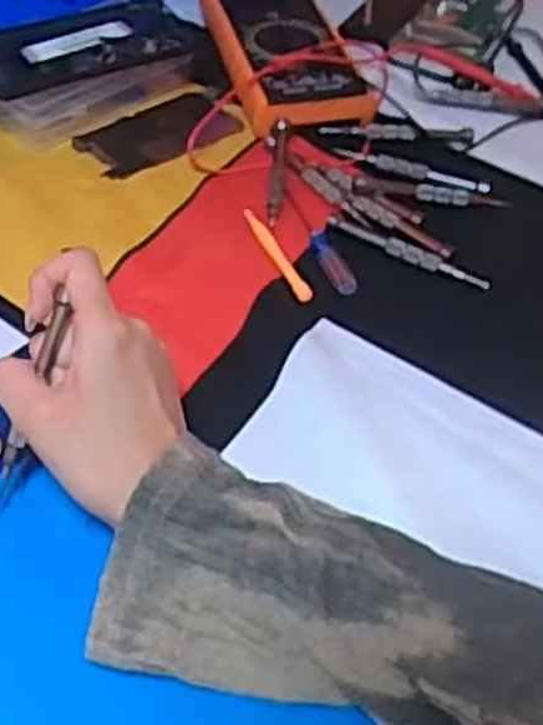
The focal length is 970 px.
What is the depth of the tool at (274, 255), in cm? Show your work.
Opposite edges: (245, 208), (309, 302)
Actual size parallel to the image plane: about 6.7 cm
Apparent size = sqrt((309 - 245)^2 + (302 - 208)^2) = 114 px
Depth = focal length * actual size / apparent size = 970 * 6.7 / 114 = 57.0 cm
